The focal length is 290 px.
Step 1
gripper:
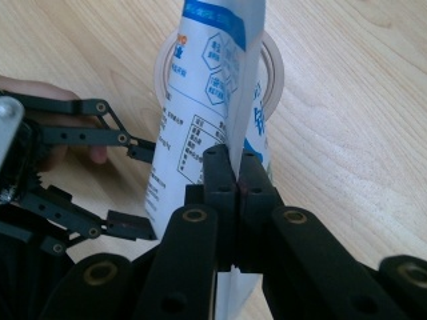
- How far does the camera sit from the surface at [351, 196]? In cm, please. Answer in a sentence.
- Along the camera's viewing axis, the surface at [351, 196] is 26.4 centimetres out.
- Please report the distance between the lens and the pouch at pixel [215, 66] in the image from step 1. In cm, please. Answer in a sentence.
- The camera sees the pouch at pixel [215, 66] in the image from step 1 at a depth of 12.4 centimetres.
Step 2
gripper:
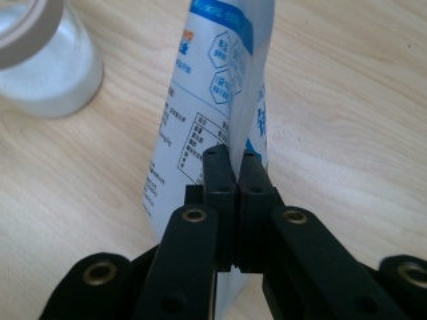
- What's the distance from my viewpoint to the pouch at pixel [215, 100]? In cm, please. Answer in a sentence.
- The estimated depth of the pouch at pixel [215, 100] from the camera is 12.8 centimetres.
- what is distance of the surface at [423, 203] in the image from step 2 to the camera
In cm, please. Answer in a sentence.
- Measured from the camera, the surface at [423, 203] in the image from step 2 is 22.7 centimetres away.
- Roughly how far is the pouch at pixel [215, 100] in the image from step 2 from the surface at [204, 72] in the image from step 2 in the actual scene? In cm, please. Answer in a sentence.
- The direct distance between the pouch at pixel [215, 100] in the image from step 2 and the surface at [204, 72] in the image from step 2 works out to 1.3 centimetres.
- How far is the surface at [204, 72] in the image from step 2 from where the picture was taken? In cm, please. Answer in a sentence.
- Seen from the camera, the surface at [204, 72] in the image from step 2 lies at a depth of 12.6 centimetres.
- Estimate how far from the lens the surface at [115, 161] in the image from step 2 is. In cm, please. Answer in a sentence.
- Looking through the camera, the surface at [115, 161] in the image from step 2 is about 22.3 centimetres away.
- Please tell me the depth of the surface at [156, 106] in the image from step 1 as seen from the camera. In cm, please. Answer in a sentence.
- The depth at the surface at [156, 106] in the image from step 1 is 26.6 centimetres.
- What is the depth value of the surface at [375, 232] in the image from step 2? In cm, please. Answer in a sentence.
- Looking through the camera, the surface at [375, 232] in the image from step 2 is about 22.1 centimetres away.
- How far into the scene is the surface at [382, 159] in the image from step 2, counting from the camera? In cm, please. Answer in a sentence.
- The distance between the lens and the surface at [382, 159] in the image from step 2 is 23.3 centimetres.
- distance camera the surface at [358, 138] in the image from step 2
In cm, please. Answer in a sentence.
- Along the camera's viewing axis, the surface at [358, 138] in the image from step 2 is 23.6 centimetres out.
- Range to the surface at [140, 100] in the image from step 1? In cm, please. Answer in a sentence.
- The distance from the camera to the surface at [140, 100] in the image from step 1 is 26.6 centimetres.
